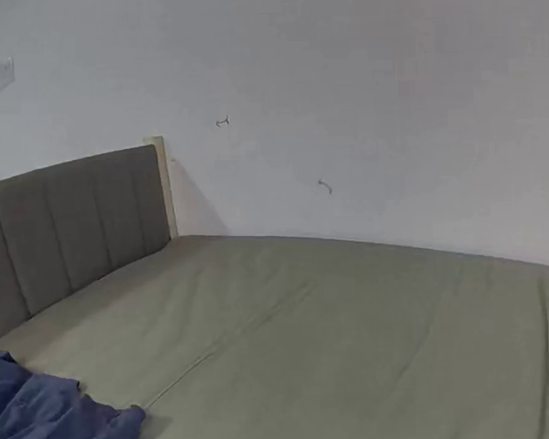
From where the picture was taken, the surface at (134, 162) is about 111.4 centimeters away.
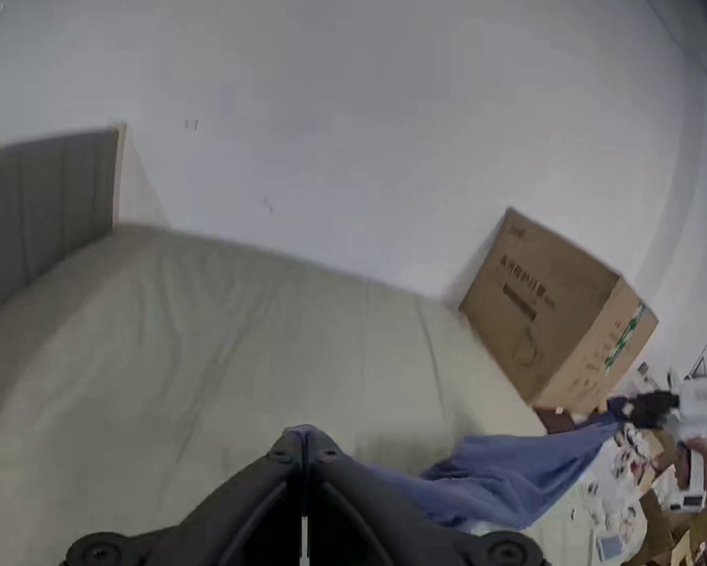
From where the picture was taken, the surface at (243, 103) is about 81.3 centimeters away.
